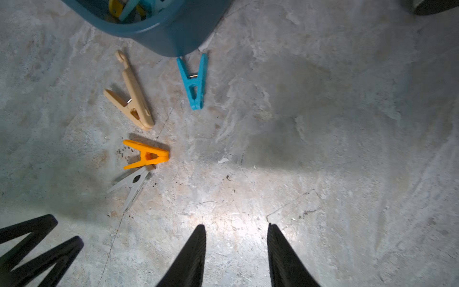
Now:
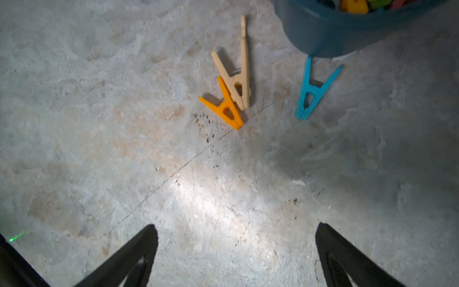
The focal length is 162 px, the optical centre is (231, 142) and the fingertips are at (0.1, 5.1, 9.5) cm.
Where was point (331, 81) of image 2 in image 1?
[202, 68]
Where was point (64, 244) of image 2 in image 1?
out of view
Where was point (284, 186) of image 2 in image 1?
[213, 170]
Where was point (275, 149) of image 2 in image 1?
[192, 144]
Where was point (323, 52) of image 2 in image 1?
[186, 49]
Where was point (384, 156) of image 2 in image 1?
[272, 104]
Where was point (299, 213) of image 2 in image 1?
[236, 185]
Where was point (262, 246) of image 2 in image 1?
[222, 230]
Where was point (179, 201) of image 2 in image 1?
[140, 232]
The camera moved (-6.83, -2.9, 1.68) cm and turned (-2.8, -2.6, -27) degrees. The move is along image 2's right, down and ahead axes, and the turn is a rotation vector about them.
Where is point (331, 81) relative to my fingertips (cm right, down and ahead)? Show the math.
In image 1: (202, 68)
Lens distortion: small
Without the rotation = (202, 68) rotated by (2.8, 2.6, 27) degrees = (248, 55)
Disparity in x = 248 - 331 = -83 px
Pixels from centre = 248 - 231 = 17 px
Depth = (focal length * move right - pixels from centre * move ahead) / disparity = (162 * (-6.83) - 17 * 1.68) / (-83) = (-1106.46 - 28.56) / (-83) = -1135.02 / (-83) = 13.7 cm
Right of the camera ~ 8.5 cm
Down from the camera ~ -4.8 cm
From the fingertips = (right, down, depth) - fingertips = (8.5, -4.8, 13.7) - (0.1, 5.1, 9.5) = (8.4, -9.9, 4.2) cm
Between the fingers? no
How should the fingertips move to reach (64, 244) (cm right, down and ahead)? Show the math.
In image 1: out of view, so can't triangulate
Depth ~ 20.3 cm
Right of the camera ~ -21.1 cm
Down from the camera ~ 12.1 cm
From the fingertips = (right, down, depth) - fingertips = (-21.1, 12.1, 20.3) - (0.1, 5.1, 9.5) = (-21.2, 7.0, 10.8) cm
Between the fingers? no
